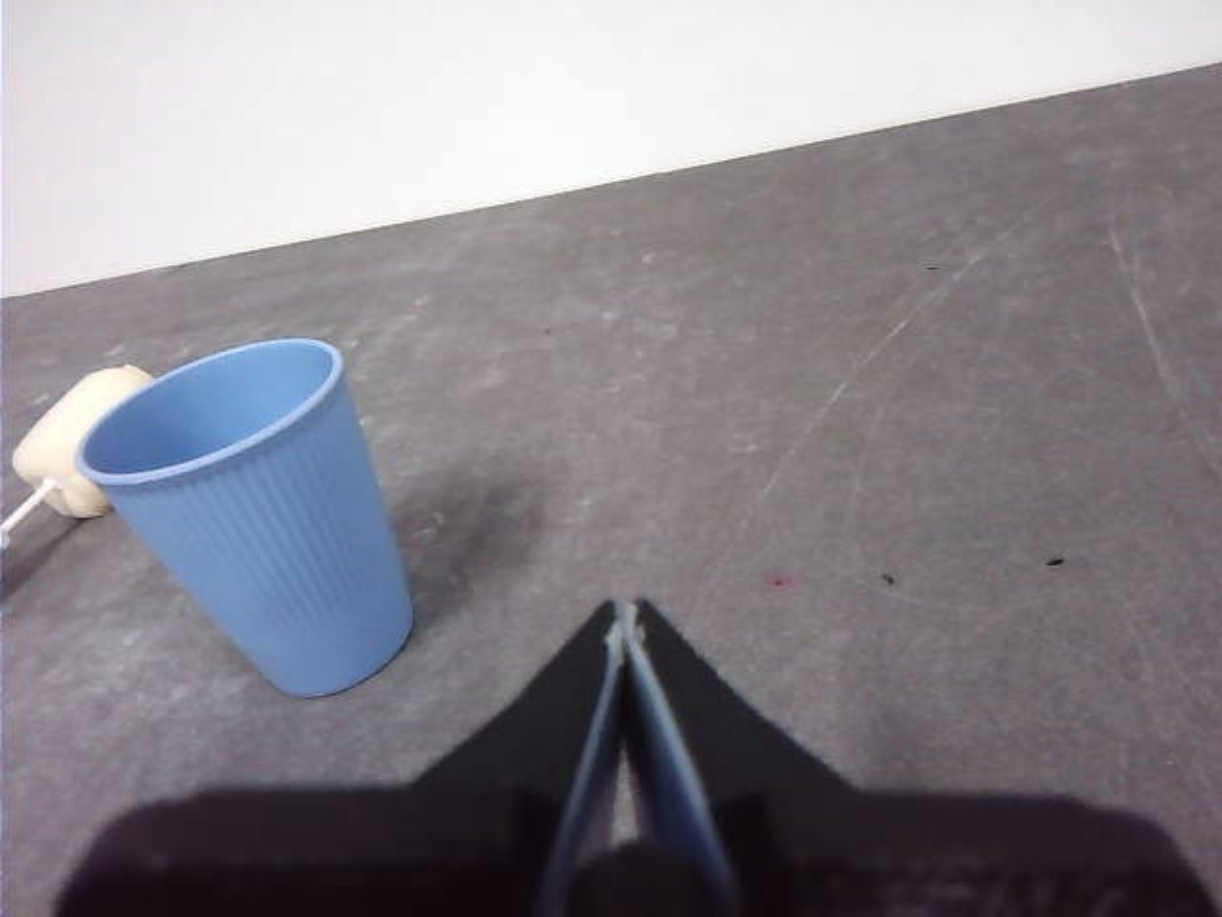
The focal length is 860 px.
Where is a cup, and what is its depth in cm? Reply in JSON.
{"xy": [251, 512], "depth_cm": 24.6}
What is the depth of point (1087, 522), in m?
0.288
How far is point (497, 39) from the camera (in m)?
0.693
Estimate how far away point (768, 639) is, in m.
0.278
